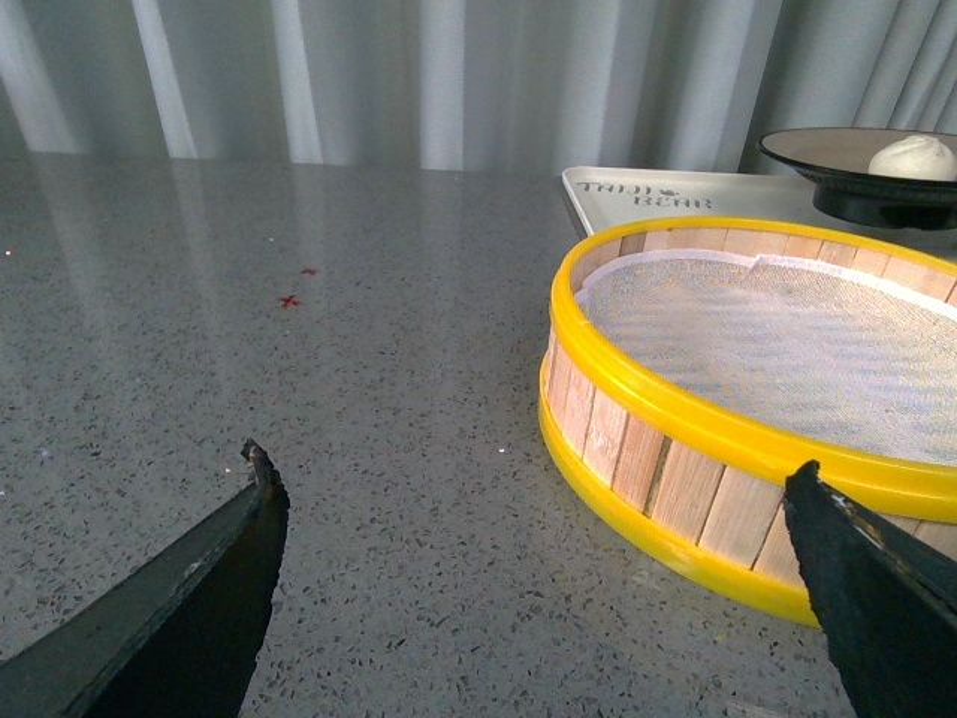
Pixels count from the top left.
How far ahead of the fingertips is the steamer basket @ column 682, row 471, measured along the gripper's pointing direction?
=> 7.3 centimeters
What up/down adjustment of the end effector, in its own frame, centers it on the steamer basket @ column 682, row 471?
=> 5.6 centimeters down
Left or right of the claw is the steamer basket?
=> right
